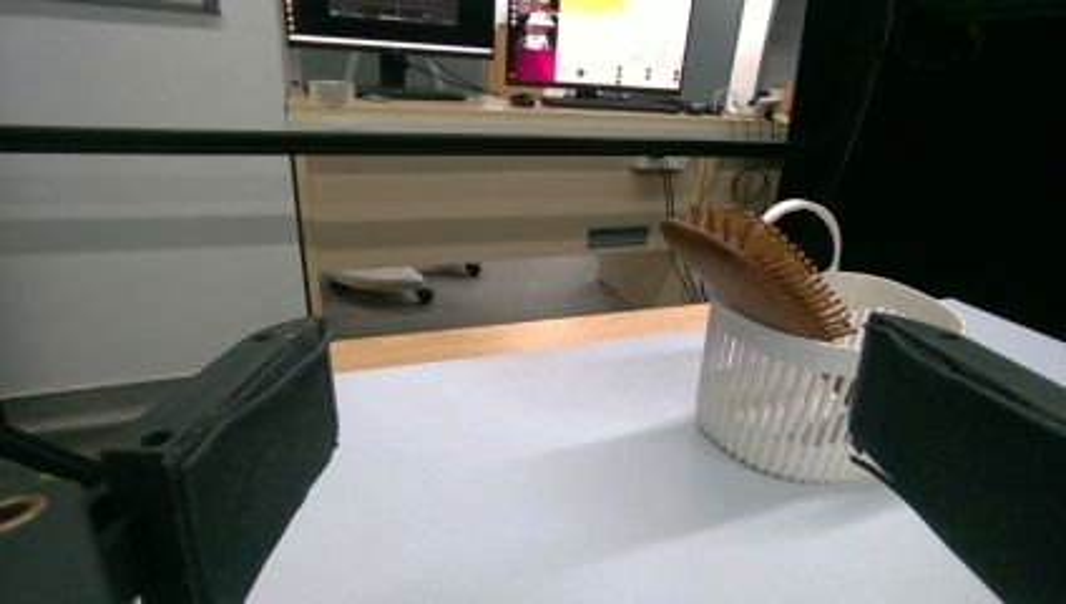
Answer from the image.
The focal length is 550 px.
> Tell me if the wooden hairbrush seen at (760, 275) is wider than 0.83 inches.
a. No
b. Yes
b.
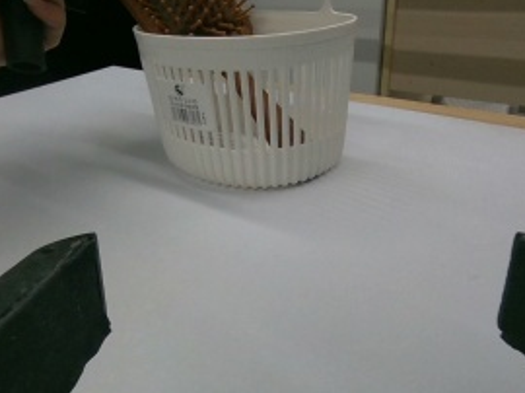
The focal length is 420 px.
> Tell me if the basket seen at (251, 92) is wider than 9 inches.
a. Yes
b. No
b.
